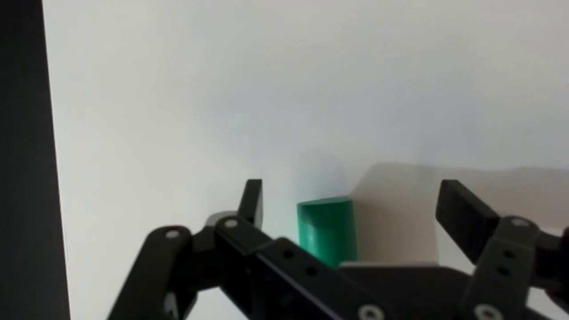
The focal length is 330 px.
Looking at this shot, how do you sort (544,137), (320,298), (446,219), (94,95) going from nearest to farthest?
(320,298)
(446,219)
(544,137)
(94,95)

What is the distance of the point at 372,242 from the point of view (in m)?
0.181

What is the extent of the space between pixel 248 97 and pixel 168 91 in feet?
0.159

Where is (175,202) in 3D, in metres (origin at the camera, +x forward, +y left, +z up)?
(0.191, 0.065, -0.024)

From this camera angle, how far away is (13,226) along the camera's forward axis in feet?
0.675

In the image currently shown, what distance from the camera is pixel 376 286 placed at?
0.088 metres

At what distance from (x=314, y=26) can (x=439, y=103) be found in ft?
0.269

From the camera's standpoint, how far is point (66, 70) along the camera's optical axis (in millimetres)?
199

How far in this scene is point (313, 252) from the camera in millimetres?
156

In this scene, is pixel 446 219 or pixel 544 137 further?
pixel 544 137

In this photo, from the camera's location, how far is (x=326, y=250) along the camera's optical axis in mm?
155

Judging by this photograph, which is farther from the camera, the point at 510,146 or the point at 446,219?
the point at 510,146

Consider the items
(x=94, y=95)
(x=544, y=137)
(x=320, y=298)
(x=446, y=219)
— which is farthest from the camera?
(x=94, y=95)

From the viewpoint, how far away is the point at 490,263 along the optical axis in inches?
3.47

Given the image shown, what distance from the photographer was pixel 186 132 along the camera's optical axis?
19.1 cm

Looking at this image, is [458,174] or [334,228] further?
[458,174]

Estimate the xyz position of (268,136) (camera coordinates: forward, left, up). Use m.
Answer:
(0.187, 0.010, 0.014)

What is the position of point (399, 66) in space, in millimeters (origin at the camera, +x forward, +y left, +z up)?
(182, -63, 53)

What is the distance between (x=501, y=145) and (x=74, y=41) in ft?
0.834

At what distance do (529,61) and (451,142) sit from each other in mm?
59

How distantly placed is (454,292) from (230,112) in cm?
14.3

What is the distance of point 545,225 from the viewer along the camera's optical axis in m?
0.173
